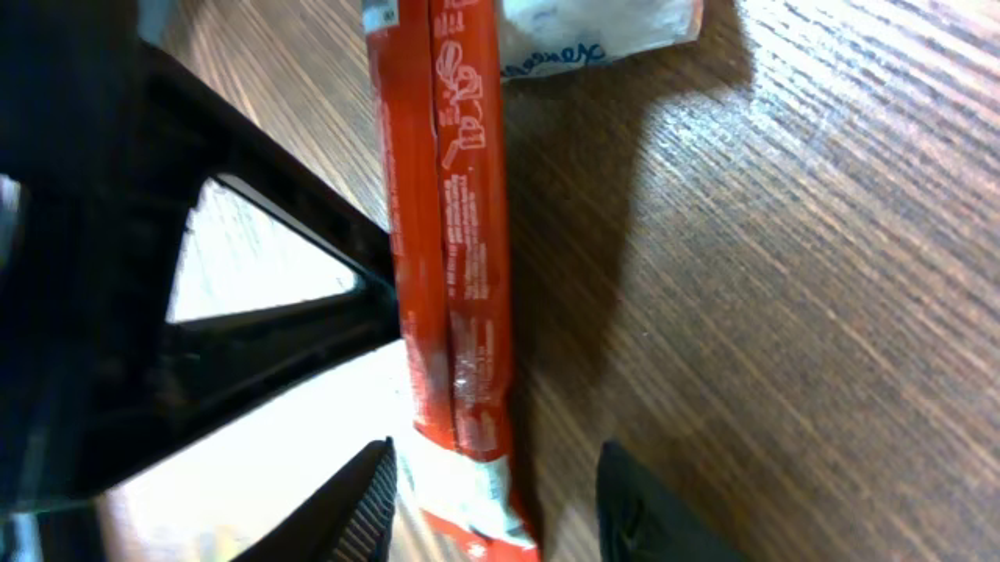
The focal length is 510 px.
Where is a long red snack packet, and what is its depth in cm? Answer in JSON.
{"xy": [432, 36], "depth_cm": 8.7}
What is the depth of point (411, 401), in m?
0.108
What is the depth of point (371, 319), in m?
0.115
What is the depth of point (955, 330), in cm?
7.2
